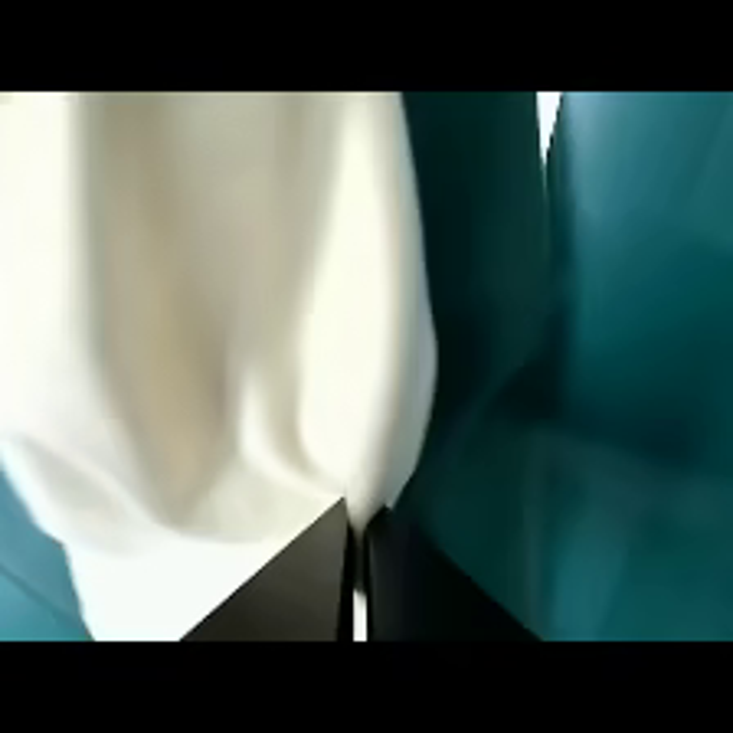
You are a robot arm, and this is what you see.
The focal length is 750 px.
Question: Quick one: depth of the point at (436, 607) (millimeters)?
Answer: 114 mm

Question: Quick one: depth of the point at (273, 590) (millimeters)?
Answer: 118 mm

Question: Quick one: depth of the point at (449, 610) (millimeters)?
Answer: 113 mm

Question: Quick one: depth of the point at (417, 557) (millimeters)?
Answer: 132 mm

